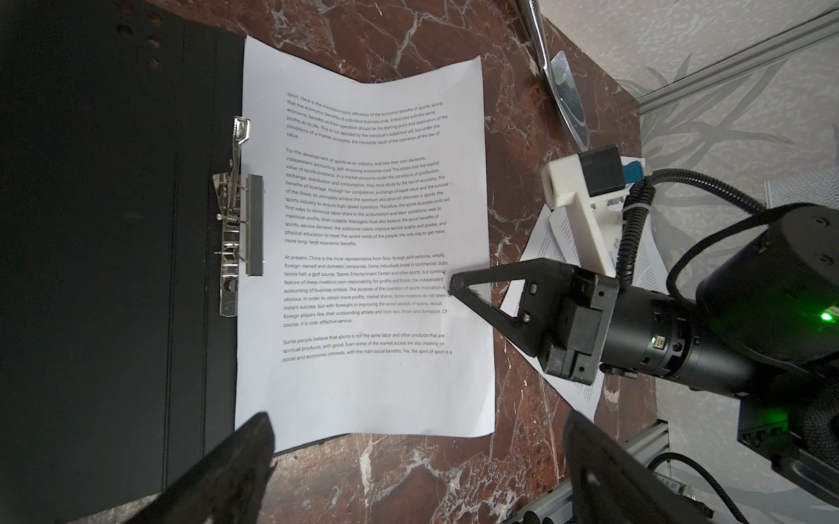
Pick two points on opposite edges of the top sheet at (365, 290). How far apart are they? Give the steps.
True span: about 31.4 cm
Edge pixels: (365, 83), (365, 432)
Apparent span = 432 - 83 = 349 px
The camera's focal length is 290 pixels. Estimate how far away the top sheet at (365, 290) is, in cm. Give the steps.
Depth = focal length * true span / apparent span = 290 * 31.4 / 349 = 26.1 cm
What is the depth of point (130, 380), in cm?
18.5
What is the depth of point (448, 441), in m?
0.325
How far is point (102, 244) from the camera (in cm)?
18.2
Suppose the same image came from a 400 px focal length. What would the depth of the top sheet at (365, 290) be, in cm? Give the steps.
Depth = focal length * true span / apparent span = 400 * 31.4 / 349 = 36.0 cm
